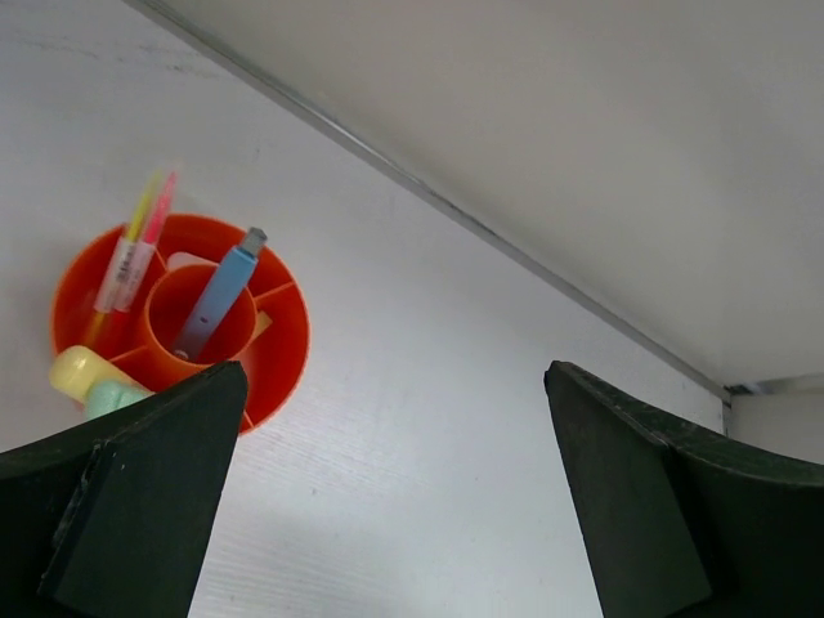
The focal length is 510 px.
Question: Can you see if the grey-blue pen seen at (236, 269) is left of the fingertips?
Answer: Yes

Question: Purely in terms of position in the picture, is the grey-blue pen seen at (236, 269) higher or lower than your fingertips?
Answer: Higher

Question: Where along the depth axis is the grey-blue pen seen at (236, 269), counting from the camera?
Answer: Roughly 29.4 cm

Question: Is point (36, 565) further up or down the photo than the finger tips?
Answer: Down

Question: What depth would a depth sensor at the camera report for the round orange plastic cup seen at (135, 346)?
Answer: Roughly 30.5 cm

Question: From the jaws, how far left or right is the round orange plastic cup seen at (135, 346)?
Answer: Left: 16.5 cm

